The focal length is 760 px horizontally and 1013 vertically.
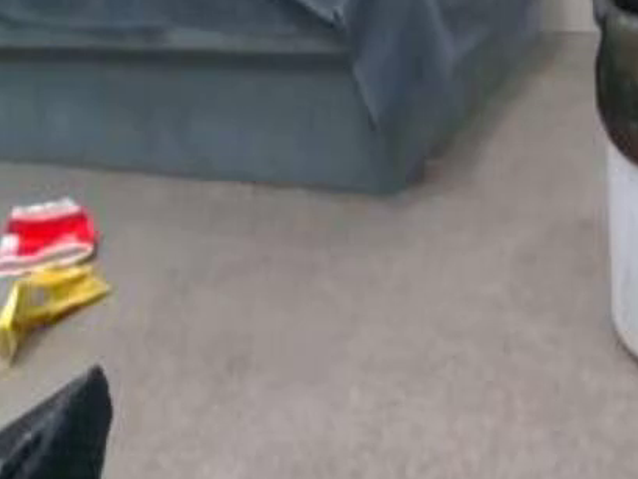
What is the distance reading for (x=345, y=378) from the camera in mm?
813

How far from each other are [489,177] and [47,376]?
67.2 centimetres

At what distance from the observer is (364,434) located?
730mm

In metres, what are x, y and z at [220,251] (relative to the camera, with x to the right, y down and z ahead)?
(-0.138, 0.016, 1.103)

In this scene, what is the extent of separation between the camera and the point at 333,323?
908 millimetres

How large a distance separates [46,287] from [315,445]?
42.7cm

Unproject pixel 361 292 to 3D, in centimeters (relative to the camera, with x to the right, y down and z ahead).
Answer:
(5.3, 5.1, 95.4)

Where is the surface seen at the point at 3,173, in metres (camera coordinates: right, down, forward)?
(-0.605, -0.090, 1.526)

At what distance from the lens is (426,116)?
1.111 meters

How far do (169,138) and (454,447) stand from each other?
80.4 centimetres

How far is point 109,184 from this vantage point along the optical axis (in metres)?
1.392

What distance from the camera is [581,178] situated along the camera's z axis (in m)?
1.134

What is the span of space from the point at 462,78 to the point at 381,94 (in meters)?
0.261

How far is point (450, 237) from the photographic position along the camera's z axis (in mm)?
1037

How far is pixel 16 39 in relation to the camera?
142.0cm

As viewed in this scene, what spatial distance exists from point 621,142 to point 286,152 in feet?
2.077

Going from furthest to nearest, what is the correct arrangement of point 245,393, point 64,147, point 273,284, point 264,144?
point 64,147
point 264,144
point 273,284
point 245,393

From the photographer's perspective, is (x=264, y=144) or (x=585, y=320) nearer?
(x=585, y=320)

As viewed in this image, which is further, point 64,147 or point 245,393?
point 64,147

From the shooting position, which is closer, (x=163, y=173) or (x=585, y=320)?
(x=585, y=320)

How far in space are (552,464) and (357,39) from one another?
1.720 feet

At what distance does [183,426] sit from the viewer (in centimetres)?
78.4

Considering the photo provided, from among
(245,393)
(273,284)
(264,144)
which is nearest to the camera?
(245,393)
